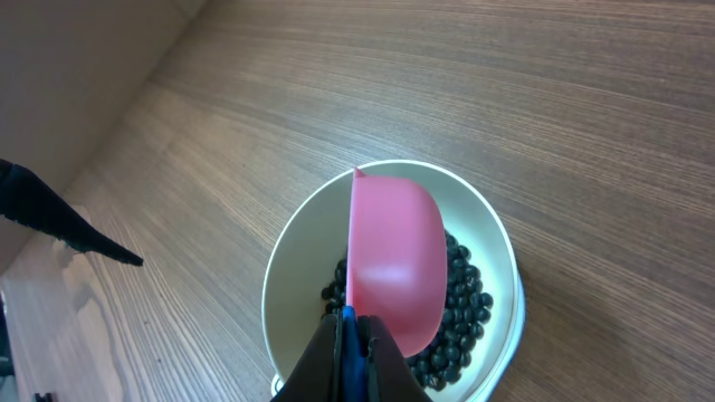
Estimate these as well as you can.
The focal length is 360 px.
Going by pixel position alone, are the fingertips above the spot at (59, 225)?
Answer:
no
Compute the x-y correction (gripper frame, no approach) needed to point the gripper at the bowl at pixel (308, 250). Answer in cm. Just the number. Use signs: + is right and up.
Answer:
-3.7, -8.6
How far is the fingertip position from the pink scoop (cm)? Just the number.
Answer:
3.8
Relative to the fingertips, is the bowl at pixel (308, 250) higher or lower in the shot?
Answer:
higher
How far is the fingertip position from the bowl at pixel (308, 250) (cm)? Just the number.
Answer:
19.9
